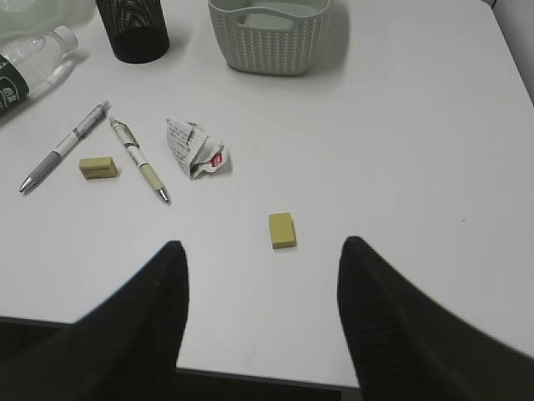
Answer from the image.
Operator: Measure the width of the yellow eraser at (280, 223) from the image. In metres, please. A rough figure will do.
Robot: 0.02 m
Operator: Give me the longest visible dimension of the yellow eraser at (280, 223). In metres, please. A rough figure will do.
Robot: 0.03 m
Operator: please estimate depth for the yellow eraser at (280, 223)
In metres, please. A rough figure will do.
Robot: 0.38 m
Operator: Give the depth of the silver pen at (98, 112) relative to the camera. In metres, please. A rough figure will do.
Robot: 0.48 m
